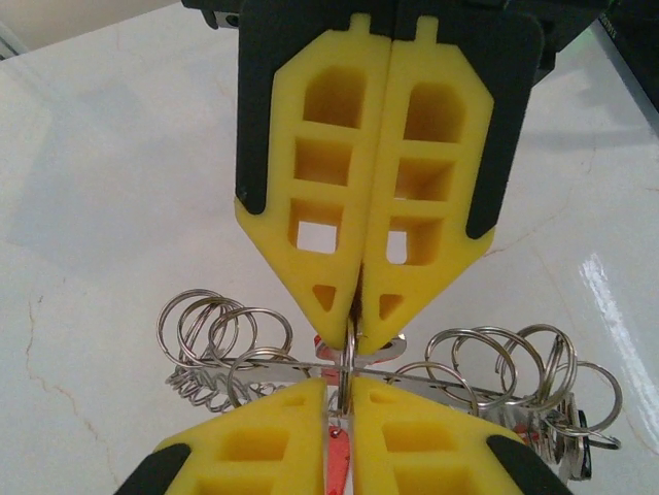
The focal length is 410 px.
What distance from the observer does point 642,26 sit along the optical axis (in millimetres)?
290

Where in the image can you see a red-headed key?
[338,454]

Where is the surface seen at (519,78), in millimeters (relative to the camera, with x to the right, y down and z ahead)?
(35, -31, 74)

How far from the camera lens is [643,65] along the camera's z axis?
0.28m

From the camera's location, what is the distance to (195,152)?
0.38 meters

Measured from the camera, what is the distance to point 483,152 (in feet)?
0.25

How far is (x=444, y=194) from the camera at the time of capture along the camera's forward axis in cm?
8.2

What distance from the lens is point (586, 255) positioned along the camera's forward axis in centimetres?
23.7

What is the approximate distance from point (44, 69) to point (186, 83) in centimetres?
25.9

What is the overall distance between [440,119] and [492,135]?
0.038 feet

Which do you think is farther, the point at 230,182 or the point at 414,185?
the point at 230,182

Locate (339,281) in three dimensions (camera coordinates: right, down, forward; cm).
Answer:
(0.2, 0.7, 8.5)

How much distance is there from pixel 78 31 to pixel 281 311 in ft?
2.05

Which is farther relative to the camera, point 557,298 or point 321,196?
point 557,298

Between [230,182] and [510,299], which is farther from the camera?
[230,182]

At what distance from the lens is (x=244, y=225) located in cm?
8.1

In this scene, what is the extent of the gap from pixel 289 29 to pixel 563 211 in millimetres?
239

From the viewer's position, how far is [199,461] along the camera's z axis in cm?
6.0
